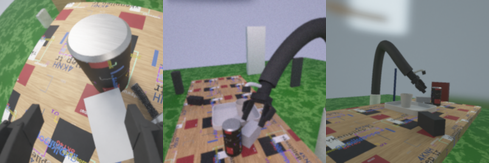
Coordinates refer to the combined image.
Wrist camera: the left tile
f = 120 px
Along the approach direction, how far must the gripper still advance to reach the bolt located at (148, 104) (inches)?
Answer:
approx. 2.0 in
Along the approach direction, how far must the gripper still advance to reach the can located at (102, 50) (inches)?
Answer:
approx. 0.4 in
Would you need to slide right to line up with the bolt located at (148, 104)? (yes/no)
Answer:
yes
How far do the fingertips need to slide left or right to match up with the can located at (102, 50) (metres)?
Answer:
right: 0.018 m
